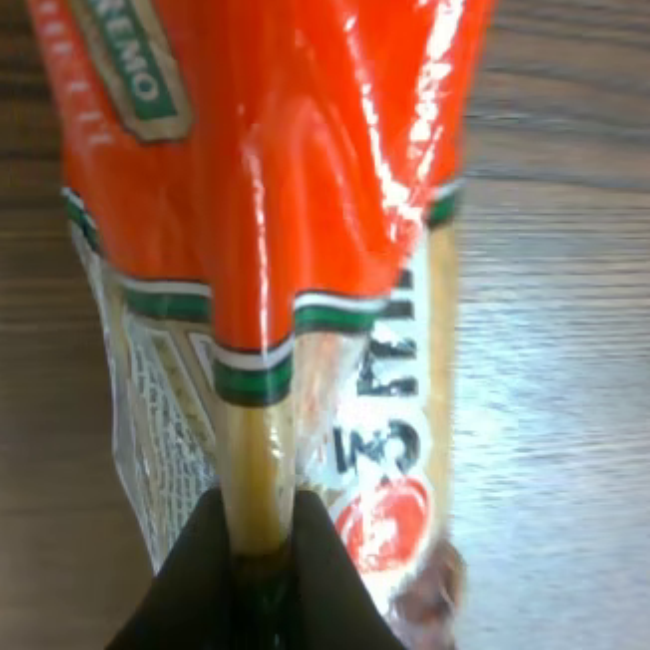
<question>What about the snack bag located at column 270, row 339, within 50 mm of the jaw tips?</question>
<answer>Yep.</answer>
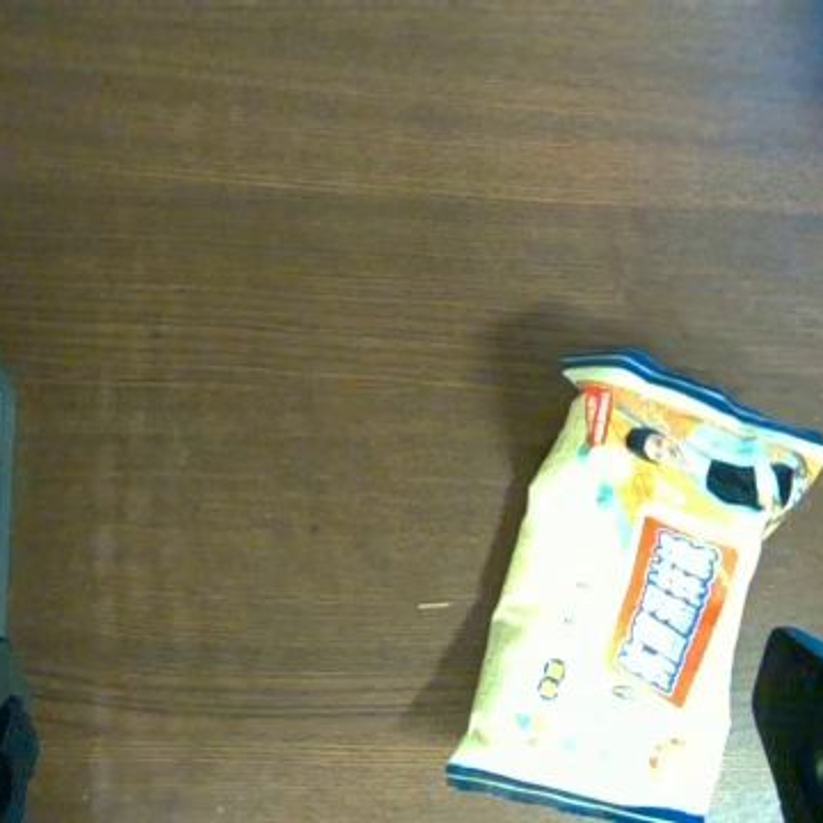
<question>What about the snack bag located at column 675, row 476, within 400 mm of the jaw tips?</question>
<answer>Yep.</answer>
